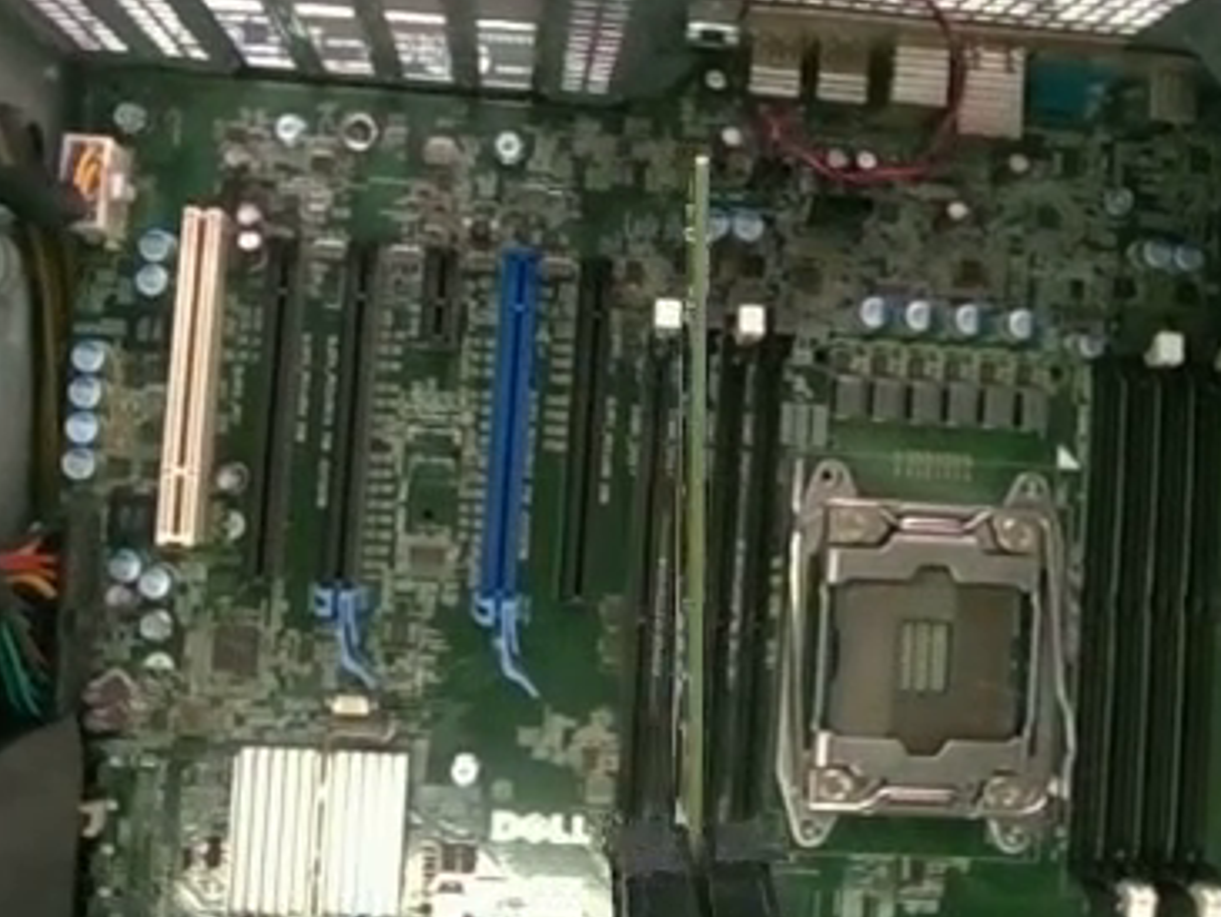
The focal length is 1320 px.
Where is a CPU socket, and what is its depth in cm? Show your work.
Position in the image: (921, 707)
Opposite edges: (921, 507), (921, 814)
Span in pixels = 814 - 507 = 307 px
True span ≈ 8.2 cm
Depth = focal length * true span / span in pixels = 1320 * 8.2 / 307 = 35.3 cm
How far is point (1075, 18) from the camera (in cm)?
32.3
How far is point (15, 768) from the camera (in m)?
0.278
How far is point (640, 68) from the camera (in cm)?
32.1
